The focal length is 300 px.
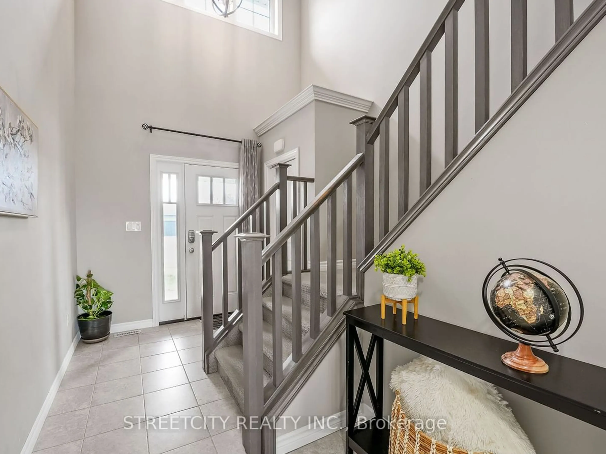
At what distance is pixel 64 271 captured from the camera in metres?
2.62

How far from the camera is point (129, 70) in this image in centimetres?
351

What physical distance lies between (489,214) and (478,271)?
261mm

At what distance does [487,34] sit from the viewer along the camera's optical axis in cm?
146

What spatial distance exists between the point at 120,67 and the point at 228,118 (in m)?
1.40

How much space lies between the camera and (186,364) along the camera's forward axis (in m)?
2.64

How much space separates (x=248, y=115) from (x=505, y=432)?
422 cm

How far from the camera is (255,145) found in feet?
13.6

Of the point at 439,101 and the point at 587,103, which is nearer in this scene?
the point at 587,103

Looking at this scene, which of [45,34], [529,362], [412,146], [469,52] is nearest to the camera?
[529,362]

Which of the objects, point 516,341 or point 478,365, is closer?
point 478,365

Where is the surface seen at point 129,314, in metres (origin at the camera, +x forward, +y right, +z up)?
(3.47, -2.13, -1.07)

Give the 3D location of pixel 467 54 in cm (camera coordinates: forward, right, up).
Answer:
(259, 137, 145)

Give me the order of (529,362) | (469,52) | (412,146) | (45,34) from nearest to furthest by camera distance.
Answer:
(529,362), (45,34), (469,52), (412,146)

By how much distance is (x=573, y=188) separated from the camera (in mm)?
1137

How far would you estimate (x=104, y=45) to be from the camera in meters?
3.38

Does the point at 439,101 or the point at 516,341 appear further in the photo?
the point at 439,101

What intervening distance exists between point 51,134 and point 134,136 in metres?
1.29

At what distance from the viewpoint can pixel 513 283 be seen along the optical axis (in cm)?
105

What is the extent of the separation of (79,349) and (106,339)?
0.95 ft

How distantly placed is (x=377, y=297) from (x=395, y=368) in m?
0.39

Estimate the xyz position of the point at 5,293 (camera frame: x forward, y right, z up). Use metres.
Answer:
(1.40, -1.50, -0.33)

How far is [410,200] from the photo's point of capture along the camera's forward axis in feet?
9.53
